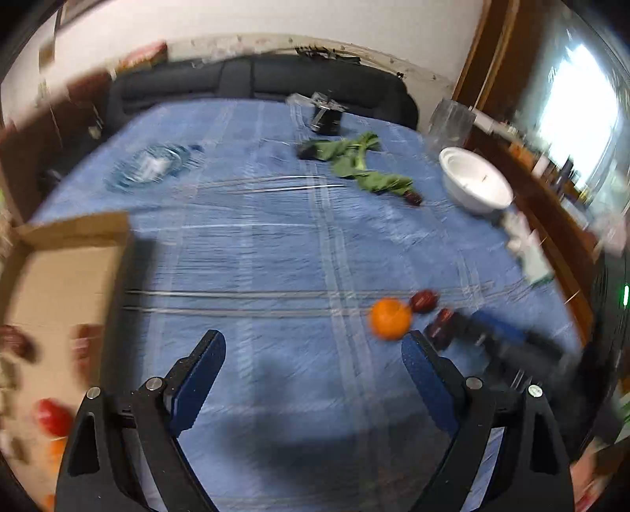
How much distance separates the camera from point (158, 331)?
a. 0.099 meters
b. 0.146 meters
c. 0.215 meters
b. 0.146 meters
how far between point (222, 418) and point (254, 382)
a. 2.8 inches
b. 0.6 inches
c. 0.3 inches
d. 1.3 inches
d. 1.3 inches
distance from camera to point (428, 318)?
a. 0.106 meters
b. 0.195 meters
b. 0.195 meters
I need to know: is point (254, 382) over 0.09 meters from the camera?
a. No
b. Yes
b. Yes
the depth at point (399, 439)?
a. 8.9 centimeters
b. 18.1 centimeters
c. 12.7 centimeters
c. 12.7 centimeters
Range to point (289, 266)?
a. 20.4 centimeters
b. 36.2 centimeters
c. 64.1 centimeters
a. 20.4 centimeters
